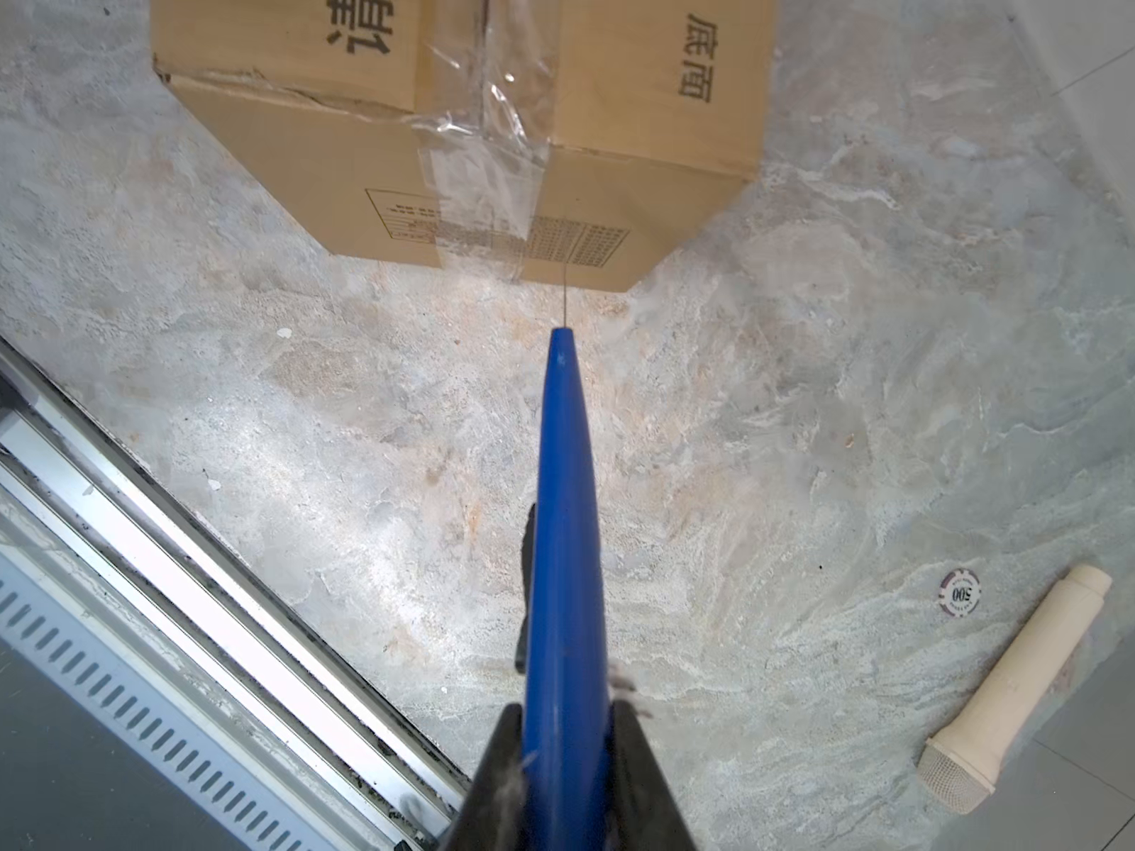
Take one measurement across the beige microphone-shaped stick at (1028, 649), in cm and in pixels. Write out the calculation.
Actual size ≈ 23.5 cm
Edge pixels: (939, 801), (1078, 565)
Size in the image = √((1078 - 939)² + (801 - 565)²) = 274 px
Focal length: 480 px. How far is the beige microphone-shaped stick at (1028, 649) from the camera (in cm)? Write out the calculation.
Depth = focal length × actual size / size in the image = 480 × 23.5 / 274 = 41.2 cm
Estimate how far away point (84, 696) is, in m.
0.33
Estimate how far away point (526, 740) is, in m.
0.07
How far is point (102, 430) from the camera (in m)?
0.32
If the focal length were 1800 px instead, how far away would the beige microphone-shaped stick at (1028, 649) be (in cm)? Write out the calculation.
Depth = focal length × actual size / size in the image = 1800 × 23.5 / 274 = 154.4 cm
